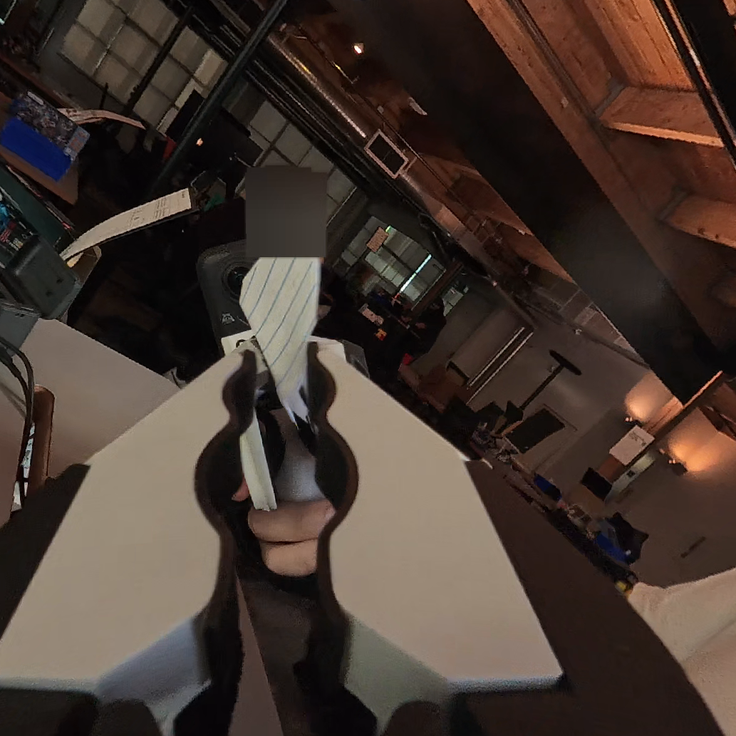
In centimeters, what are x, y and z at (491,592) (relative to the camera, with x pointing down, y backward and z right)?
(2.9, -7.4, 1.5)

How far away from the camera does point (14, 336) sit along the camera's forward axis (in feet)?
1.416

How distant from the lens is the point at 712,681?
0.357 meters

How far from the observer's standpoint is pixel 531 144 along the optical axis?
459.9cm

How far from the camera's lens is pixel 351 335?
4367 millimetres

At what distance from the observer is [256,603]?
436 mm

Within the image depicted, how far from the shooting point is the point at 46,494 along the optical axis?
0.081 metres

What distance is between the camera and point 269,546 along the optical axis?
0.843 ft

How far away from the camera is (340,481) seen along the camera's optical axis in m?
0.099

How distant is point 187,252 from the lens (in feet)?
9.951
